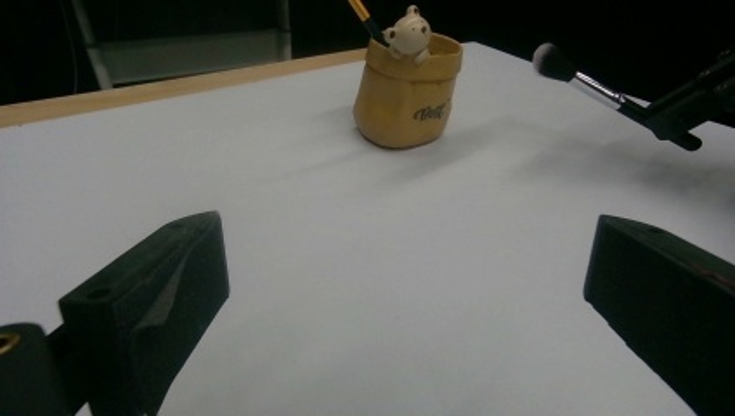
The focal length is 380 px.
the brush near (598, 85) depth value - 29.9 centimeters.
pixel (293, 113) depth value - 35.6 centimeters.
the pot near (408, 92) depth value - 28.4 centimeters.
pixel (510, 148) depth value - 34.0 centimeters.
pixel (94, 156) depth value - 27.0 centimeters.
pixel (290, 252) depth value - 21.7 centimeters.
